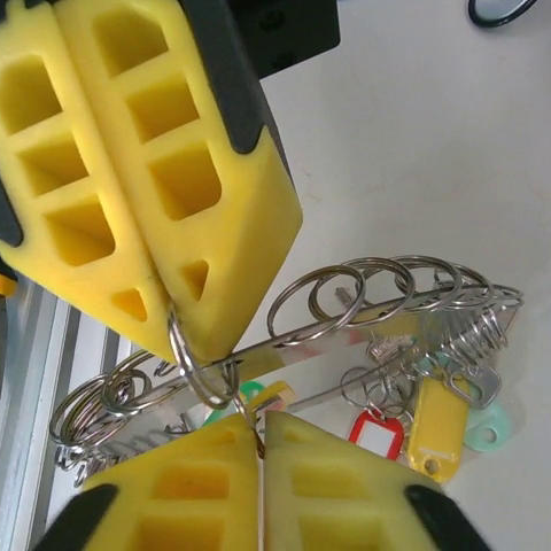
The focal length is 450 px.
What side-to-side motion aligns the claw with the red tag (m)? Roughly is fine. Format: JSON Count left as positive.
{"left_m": -0.05}
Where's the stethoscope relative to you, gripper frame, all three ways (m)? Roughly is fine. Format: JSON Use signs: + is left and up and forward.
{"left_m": -0.13, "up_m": 0.09, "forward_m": 0.24}
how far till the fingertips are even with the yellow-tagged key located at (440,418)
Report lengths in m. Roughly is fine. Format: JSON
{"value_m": 0.07}
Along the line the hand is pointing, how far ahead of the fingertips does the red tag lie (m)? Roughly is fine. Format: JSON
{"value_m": 0.08}
